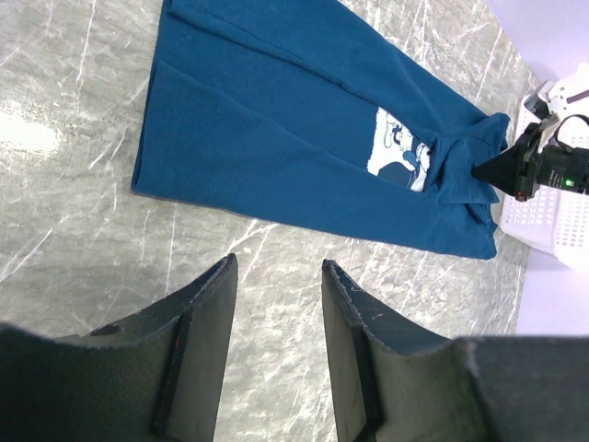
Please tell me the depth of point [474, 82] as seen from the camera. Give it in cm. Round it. about 59 centimetres
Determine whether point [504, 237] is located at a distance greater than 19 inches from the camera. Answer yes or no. yes
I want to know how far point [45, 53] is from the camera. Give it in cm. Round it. about 23 centimetres
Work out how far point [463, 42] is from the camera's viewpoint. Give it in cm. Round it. about 56 centimetres
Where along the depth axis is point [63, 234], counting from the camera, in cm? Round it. about 25 centimetres
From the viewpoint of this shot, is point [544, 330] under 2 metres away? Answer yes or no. yes
